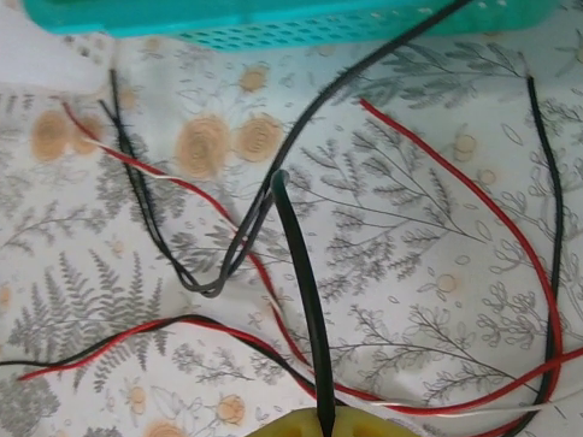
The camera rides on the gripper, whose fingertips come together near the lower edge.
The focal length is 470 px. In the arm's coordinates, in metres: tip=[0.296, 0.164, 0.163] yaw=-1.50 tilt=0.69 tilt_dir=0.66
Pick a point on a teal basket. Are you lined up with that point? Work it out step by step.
Teal basket: pixel (216, 7)
Spot straight below the gripper: (450, 359)
Gap right in the image ~ -0.058 m
Gap up in the image ~ 0.132 m
Image right, in the arm's axes = (cos(yaw), sin(yaw)) = (cos(-1.50), sin(-1.50)) = (0.071, -0.997)
Image up, in the arm's axes = (-sin(yaw), cos(yaw)) = (0.997, 0.071)
Move = gap right * image right + gap up * image up = -0.058 * (0.071, -0.997) + 0.132 * (0.997, 0.071) = (0.127, 0.067) m
New position = tip + move = (0.296, 0.164) + (0.127, 0.067) = (0.423, 0.231) m
Length of the move = sqrt(0.127**2 + 0.067**2) = 0.144 m
Lined up (within 0.02 m)? 0.144 >= 0.02, so no
